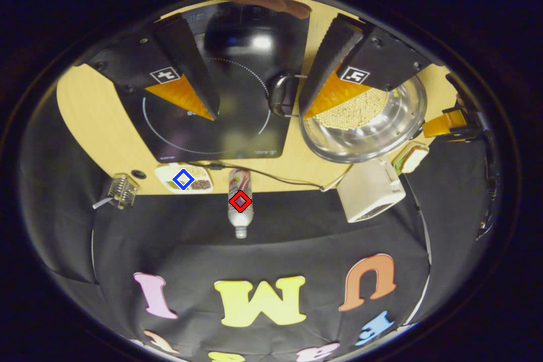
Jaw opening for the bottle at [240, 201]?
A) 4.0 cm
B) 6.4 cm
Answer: B) 6.4 cm
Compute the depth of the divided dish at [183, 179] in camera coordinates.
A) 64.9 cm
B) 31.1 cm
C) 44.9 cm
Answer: C) 44.9 cm
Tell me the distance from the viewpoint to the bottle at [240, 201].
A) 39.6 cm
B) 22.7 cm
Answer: A) 39.6 cm
